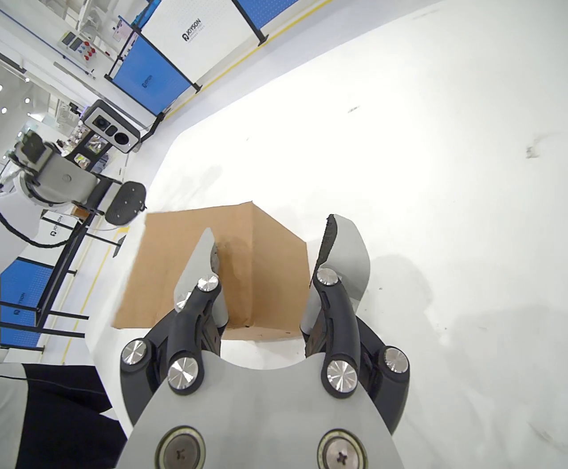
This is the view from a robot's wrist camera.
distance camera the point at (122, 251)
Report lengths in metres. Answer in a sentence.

The point at (122, 251) has a depth from the camera of 0.534 m.

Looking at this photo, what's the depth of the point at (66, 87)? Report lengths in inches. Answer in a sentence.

The distance between the lens and the point at (66, 87) is 105.3 in.

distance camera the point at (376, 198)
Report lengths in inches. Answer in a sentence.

The depth of the point at (376, 198) is 7.1 in.

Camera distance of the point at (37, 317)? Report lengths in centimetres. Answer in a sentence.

The point at (37, 317) lies at roughly 102.2 cm from the camera.

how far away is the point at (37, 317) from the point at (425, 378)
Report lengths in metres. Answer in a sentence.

The distance from the point at (425, 378) to the point at (37, 317) is 1.621 m.

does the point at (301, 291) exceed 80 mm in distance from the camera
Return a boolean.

true

